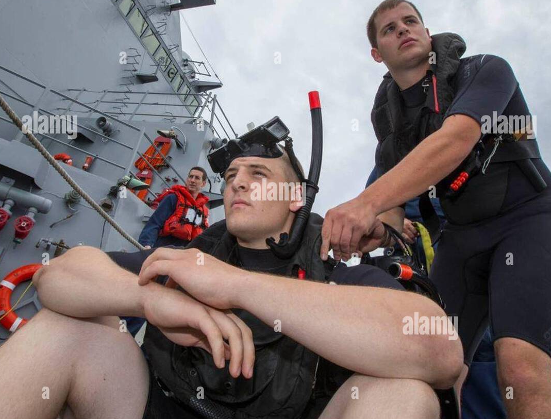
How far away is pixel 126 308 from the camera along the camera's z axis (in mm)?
1017

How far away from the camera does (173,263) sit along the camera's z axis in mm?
987

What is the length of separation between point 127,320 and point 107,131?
200 inches

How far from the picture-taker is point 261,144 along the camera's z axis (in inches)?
71.8

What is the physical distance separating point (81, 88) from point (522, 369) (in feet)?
28.8

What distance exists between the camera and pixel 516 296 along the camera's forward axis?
1.33 metres

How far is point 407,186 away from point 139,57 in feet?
32.8

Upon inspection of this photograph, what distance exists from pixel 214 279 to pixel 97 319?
406 mm

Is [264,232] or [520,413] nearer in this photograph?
[520,413]

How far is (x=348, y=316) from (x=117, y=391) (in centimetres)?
66

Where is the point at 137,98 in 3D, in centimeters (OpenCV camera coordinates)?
(-346, -278, 979)

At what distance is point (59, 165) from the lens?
3.04 m

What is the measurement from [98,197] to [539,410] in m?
5.07

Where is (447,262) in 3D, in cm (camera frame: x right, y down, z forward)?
(78, 24, 174)

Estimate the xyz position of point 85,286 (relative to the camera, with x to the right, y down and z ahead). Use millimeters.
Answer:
(-501, 204, 1024)

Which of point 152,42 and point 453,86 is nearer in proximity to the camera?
point 453,86

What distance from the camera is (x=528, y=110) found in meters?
1.62

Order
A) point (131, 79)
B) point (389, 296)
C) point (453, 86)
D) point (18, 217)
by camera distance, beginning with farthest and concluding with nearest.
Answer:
point (131, 79), point (18, 217), point (453, 86), point (389, 296)

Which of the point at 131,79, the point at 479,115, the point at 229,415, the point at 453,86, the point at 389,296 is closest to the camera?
the point at 389,296

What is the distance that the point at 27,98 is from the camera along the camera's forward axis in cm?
675

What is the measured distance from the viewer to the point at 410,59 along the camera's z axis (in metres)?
1.81

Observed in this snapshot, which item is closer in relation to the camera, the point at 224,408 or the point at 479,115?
the point at 224,408

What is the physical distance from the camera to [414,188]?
1271mm
